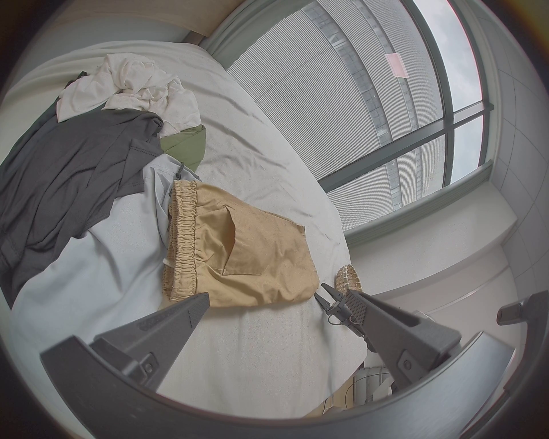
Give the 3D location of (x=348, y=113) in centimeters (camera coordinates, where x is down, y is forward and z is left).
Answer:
(-86.2, 95.8, -60.7)

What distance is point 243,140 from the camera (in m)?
0.467

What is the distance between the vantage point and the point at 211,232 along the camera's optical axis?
0.672ft

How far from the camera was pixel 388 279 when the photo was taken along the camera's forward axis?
1.522 metres

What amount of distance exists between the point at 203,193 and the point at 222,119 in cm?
36.6

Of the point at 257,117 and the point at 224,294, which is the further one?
the point at 257,117

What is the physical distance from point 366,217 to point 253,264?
1906 millimetres

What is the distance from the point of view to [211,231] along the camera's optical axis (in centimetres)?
20.7

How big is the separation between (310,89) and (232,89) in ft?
2.031

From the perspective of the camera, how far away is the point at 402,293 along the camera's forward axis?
4.945 ft

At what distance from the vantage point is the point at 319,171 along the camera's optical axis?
1411 millimetres

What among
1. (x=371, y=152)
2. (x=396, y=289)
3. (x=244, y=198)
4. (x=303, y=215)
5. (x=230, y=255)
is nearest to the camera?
(x=230, y=255)

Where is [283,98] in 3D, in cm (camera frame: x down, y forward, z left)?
(-91.2, 91.6, -7.2)

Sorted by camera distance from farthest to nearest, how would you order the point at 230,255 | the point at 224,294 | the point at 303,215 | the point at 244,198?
the point at 303,215
the point at 244,198
the point at 230,255
the point at 224,294

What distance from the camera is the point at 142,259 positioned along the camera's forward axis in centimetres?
13.6

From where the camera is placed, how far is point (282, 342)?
0.274 m

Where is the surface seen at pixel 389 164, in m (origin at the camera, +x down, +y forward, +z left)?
(-0.550, 1.172, -1.141)

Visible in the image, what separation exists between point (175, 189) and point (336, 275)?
0.785m

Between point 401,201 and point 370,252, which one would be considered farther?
point 370,252

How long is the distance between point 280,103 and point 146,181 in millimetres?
1166

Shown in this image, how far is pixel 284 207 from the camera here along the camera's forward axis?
525 millimetres

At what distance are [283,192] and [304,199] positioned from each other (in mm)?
212

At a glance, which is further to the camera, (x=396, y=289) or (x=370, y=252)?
(x=370, y=252)
